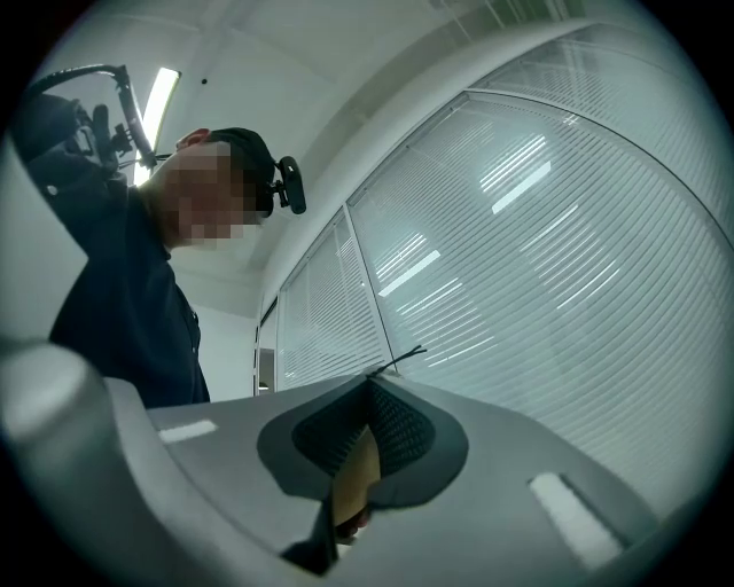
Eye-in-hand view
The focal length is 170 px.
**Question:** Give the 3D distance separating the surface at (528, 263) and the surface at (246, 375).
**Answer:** ~9 ft

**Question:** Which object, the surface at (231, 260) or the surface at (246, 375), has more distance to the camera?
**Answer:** the surface at (231, 260)

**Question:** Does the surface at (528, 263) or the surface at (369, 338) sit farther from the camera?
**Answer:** the surface at (369, 338)

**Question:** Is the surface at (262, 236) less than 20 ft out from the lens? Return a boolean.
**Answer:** true

